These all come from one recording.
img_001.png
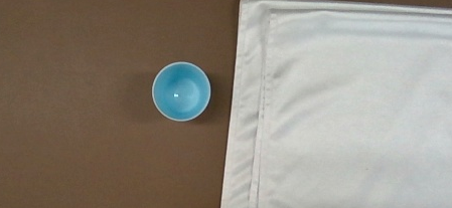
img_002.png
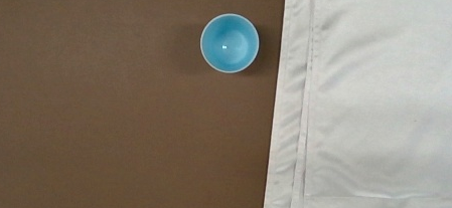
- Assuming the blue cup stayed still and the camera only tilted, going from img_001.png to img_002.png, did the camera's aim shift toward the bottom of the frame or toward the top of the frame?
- toward the bottom of the frame
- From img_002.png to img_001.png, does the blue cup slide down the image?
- yes
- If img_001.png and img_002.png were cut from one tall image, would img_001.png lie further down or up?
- up
